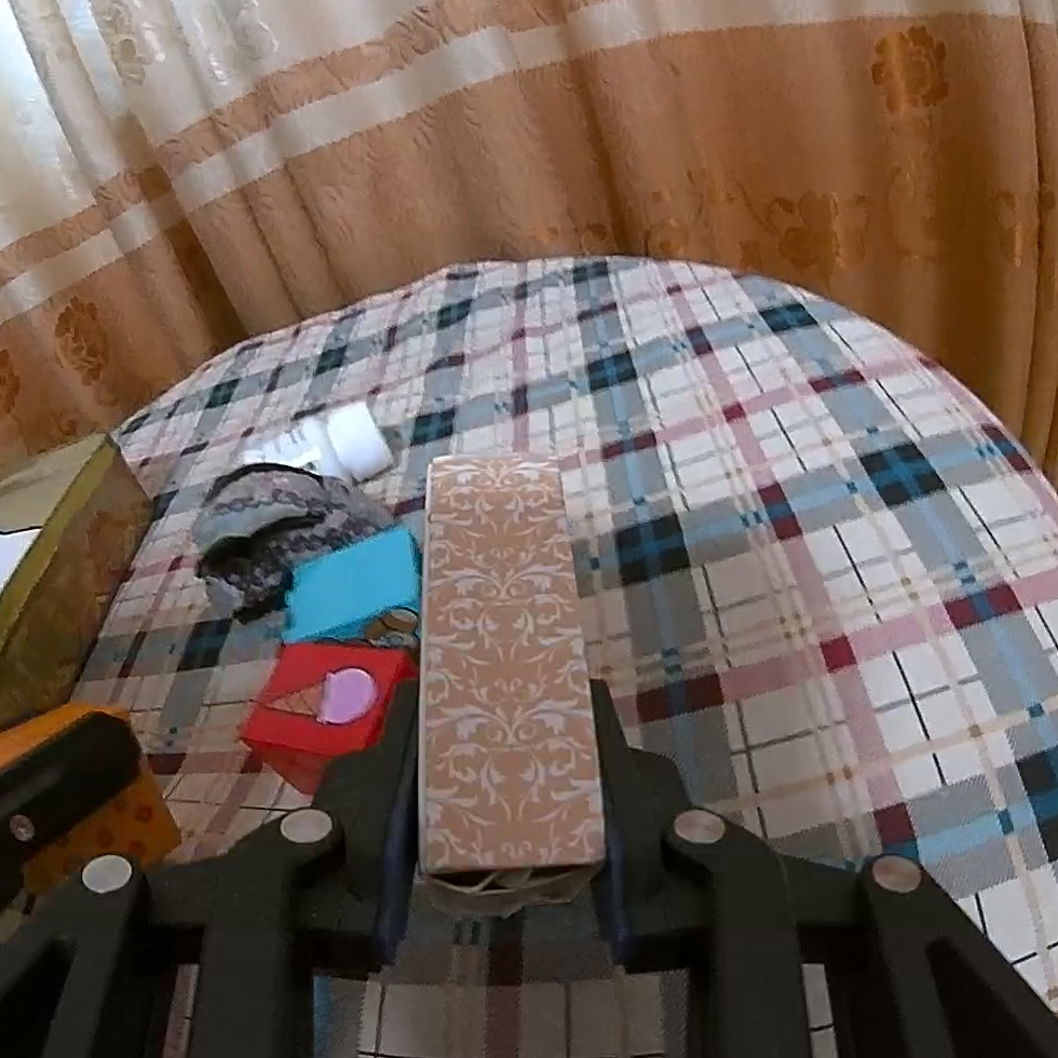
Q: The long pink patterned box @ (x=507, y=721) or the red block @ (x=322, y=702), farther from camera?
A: the red block
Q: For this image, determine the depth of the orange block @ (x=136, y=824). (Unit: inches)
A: approximately 5in
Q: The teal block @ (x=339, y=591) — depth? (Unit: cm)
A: approximately 18cm
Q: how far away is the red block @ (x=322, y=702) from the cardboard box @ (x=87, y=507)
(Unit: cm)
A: approximately 20cm
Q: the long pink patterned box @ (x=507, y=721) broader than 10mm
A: yes
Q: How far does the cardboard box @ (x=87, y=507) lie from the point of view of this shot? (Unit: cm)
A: approximately 27cm
